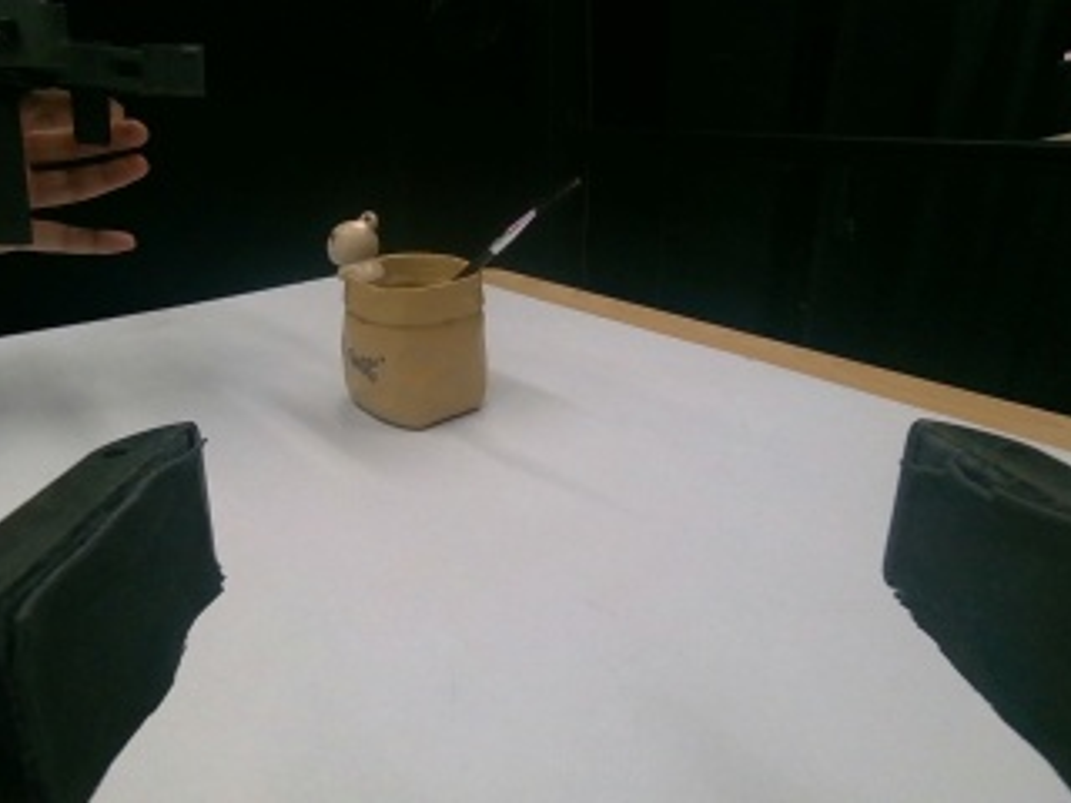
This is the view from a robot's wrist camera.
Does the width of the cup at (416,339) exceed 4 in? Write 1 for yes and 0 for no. 0
